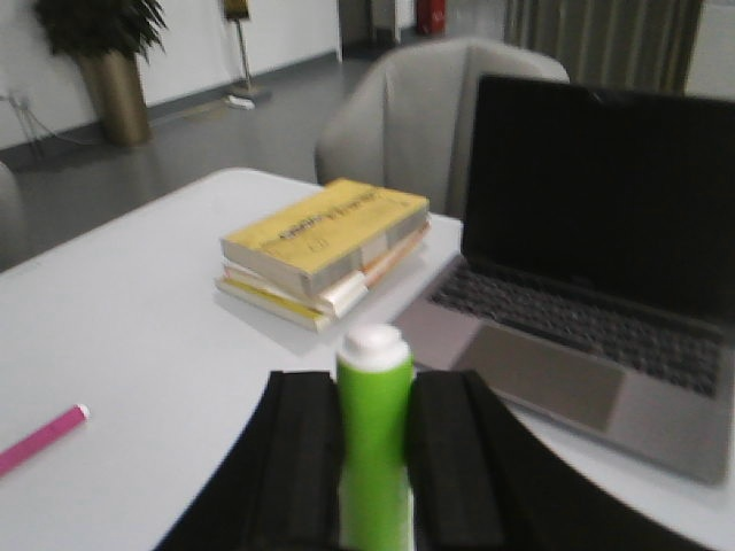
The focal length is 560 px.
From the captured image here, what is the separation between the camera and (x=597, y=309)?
596 millimetres

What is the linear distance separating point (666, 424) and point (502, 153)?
0.321m

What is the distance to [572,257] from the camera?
24.81 inches

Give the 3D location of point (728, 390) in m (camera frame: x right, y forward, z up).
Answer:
(0.312, 0.488, -0.110)

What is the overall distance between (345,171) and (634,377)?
69.6 centimetres

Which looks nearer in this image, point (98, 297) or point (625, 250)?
point (625, 250)

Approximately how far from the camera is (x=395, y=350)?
4.30 inches

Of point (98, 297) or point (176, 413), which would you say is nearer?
point (176, 413)

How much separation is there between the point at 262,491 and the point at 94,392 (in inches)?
19.85

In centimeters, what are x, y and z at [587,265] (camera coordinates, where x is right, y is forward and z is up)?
(24.6, 62.4, -0.4)

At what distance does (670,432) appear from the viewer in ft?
1.482

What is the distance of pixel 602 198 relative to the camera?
1.948 feet

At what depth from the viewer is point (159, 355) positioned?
0.567m

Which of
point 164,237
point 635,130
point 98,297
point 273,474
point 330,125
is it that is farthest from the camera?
point 330,125

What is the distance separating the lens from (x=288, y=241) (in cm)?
62.2

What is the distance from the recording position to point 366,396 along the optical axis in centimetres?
10.8

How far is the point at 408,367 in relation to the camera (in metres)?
0.111

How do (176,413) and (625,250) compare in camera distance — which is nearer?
(176,413)

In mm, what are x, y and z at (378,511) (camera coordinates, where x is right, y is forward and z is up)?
(3, 118, -52)

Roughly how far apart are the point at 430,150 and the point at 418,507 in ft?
3.406

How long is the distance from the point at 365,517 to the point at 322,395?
0.102ft

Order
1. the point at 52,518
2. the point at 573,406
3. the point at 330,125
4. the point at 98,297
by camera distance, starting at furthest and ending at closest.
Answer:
the point at 330,125 → the point at 98,297 → the point at 573,406 → the point at 52,518

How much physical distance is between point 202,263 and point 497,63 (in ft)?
2.081
